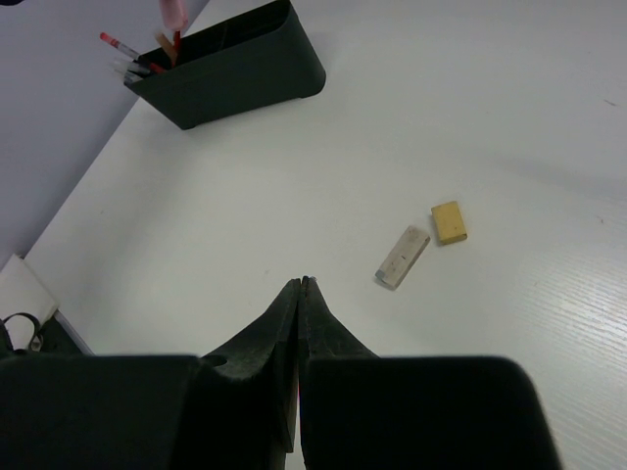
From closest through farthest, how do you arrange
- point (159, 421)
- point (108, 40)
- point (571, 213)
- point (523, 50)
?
point (159, 421) → point (571, 213) → point (523, 50) → point (108, 40)

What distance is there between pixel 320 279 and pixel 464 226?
137 millimetres

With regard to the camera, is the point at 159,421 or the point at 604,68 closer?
the point at 159,421

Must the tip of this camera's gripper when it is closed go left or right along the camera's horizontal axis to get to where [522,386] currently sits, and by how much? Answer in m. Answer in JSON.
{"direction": "right", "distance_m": 0.023}

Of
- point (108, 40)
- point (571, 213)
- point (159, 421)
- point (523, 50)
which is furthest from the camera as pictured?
point (108, 40)

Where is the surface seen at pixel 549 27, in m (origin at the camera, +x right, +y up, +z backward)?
(0.226, 0.203, -0.370)

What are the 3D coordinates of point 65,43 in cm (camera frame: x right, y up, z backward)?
(-36.9, 28.7, -56.4)

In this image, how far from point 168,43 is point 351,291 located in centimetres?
35.6

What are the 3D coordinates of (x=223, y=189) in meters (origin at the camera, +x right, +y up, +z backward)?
(-0.112, 0.059, -0.473)

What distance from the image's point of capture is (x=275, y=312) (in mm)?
106

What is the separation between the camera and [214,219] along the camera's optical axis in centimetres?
45.9

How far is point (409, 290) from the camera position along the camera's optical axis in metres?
0.326

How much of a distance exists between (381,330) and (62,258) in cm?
49.0

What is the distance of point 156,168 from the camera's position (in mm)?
549

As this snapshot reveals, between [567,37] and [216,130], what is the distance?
40.9 centimetres

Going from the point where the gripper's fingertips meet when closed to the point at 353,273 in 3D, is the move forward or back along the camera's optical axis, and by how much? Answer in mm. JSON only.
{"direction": "forward", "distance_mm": 205}

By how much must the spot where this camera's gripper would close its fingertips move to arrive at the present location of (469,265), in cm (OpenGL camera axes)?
(13.1, -0.4, -16.5)

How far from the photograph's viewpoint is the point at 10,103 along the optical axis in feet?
1.779

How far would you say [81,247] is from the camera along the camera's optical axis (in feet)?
1.812

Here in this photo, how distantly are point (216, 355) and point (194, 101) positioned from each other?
1.573ft

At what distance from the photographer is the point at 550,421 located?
0.252 metres

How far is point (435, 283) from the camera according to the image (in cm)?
32.0

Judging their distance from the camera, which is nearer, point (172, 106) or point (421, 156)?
point (421, 156)

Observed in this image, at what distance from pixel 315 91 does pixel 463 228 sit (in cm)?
25.6

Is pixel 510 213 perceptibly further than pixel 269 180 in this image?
No

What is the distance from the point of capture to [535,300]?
28.4cm

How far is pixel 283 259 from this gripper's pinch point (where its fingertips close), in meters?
0.246
